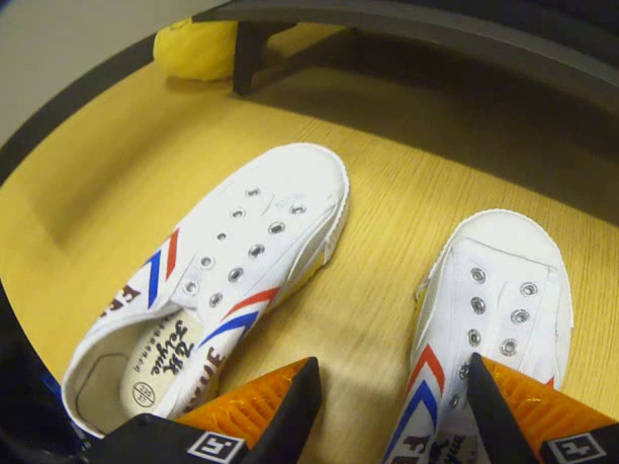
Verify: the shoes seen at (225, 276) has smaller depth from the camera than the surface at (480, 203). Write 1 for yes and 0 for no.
1
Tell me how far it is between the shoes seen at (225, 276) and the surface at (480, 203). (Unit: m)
Around 0.16 m.
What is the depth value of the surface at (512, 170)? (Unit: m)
Around 0.20 m.
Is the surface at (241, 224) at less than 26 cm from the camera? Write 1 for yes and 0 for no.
1
